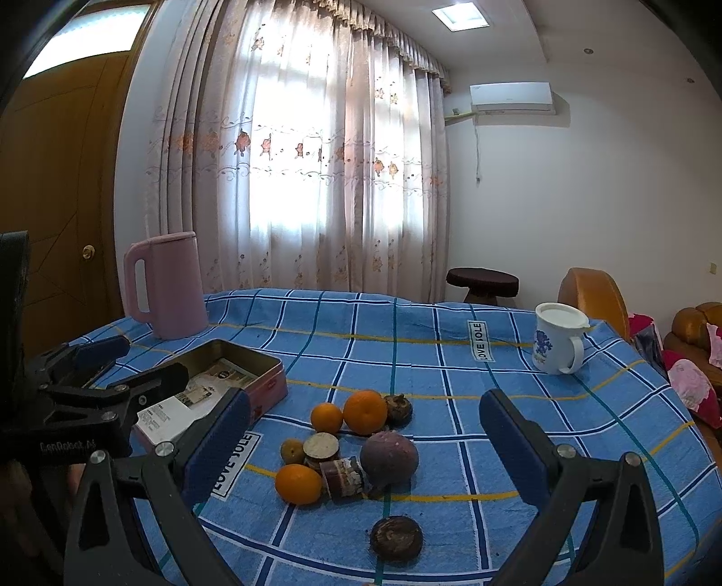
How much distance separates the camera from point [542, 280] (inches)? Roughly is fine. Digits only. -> 83
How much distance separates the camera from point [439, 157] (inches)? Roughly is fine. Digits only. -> 87
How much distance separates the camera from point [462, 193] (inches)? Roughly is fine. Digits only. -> 95
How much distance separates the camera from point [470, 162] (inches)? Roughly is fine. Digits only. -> 89
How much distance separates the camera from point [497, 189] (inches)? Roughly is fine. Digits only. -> 86
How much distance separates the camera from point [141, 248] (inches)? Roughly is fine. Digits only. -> 16
